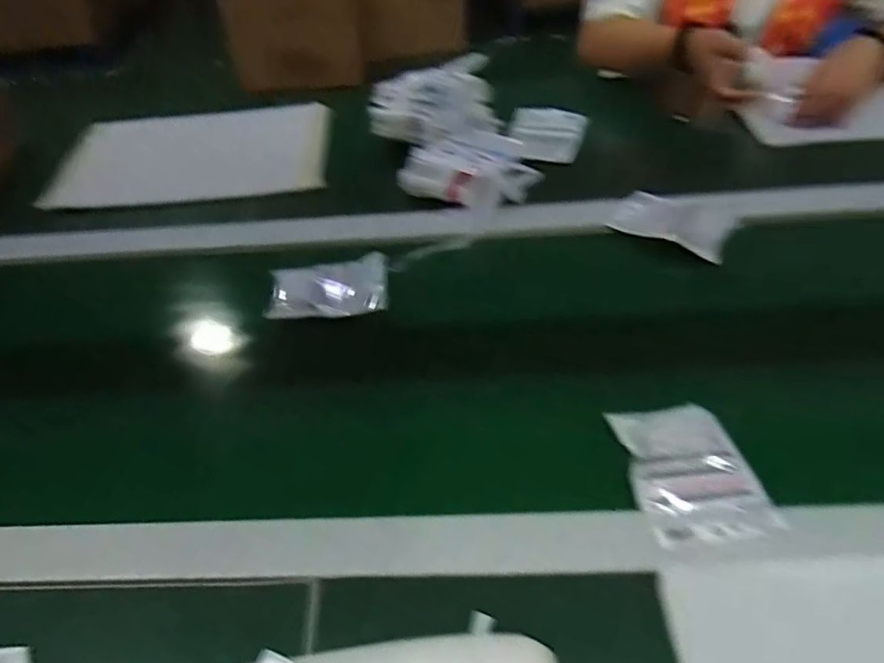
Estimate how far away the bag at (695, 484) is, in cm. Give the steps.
Edges: (604, 414), (786, 527)
Real span ~ 18.1 cm
Apparent span = sqrt((786 - 604)**2 + (527 - 414)**2) = 214 px
Focal length ~ 580 px
Depth = focal length * real span / apparent span = 580 * 18.1 / 214 = 49.1 cm
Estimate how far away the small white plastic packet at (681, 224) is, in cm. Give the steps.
Edges: (619, 202), (727, 240)
Real span ~ 14.2 cm
Apparent span = sqrt((727 - 619)**2 + (240 - 202)**2) = 114 px
Depth = focal length * real span / apparent span = 580 * 14.2 / 114 = 72.2 cm
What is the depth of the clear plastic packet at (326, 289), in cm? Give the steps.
Edges: (269, 302), (387, 279)
Real span ~ 14.1 cm
Apparent span = sqrt((387 - 269)**2 + (302 - 279)**2) = 120 px
Depth = focal length * real span / apparent span = 580 * 14.1 / 120 = 68.2 cm
